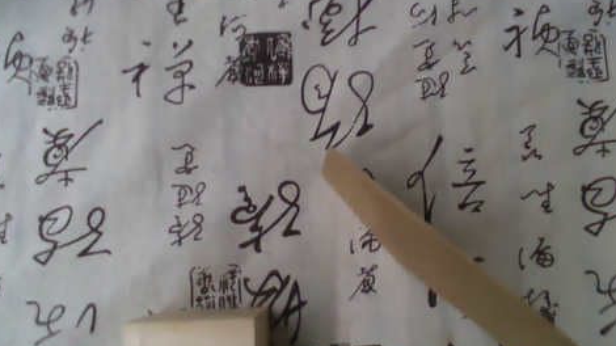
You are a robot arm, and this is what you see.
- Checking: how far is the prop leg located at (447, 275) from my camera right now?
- Its depth is about 11 inches.
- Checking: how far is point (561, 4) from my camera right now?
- Its depth is about 13 inches.
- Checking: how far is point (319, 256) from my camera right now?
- Its depth is about 13 inches.
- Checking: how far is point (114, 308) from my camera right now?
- Its depth is about 13 inches.
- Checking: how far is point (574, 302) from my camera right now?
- Its depth is about 12 inches.
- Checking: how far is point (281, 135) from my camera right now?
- Its depth is about 13 inches.
